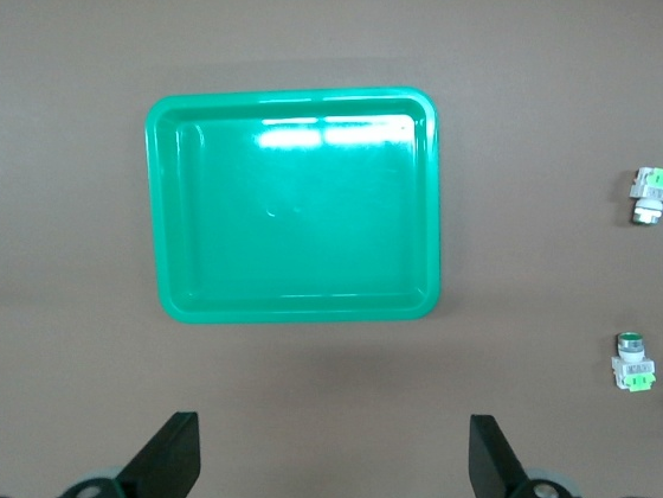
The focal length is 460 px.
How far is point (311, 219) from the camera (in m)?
0.56
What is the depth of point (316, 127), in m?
0.54
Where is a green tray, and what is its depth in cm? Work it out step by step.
Position in the image: (296, 198)
Endpoints: (152, 211), (438, 201)
Size in pixels = sqrt((438 - 152)^2 + (211 - 201)^2) = 286 px
Real size ≈ 33.4 cm
Distance from the camera = focal length * real size / size in pixels = 460 * 33.4 / 286 = 53.7 cm
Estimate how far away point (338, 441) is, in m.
0.59
